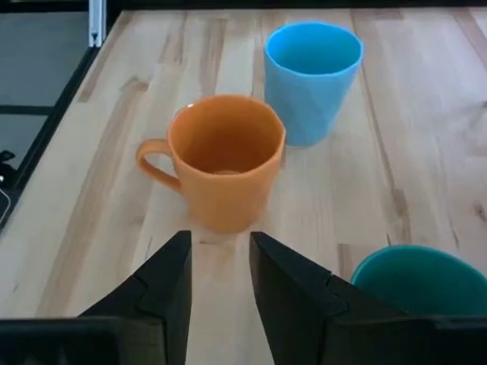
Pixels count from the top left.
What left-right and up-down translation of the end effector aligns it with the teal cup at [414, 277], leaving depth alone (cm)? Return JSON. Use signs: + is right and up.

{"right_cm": 11.5, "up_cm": -6.1}

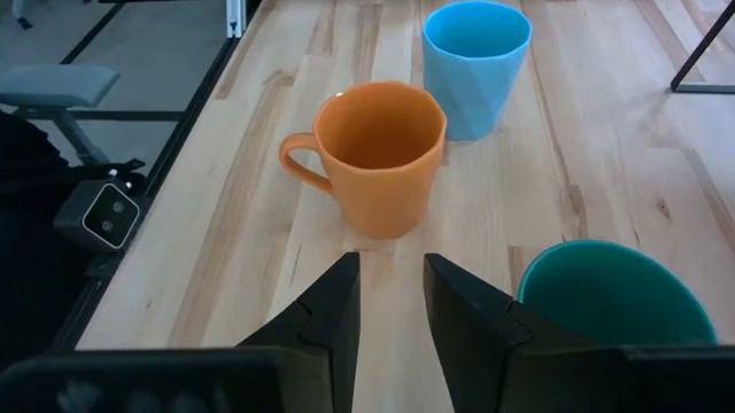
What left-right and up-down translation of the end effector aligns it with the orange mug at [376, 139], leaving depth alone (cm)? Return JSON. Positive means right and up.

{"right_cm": -0.3, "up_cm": 0.2}

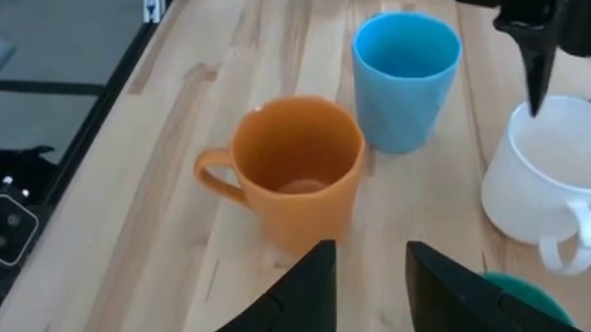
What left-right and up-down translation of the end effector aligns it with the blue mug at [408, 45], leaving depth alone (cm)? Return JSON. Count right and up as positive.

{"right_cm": 4.7, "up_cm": 4.8}

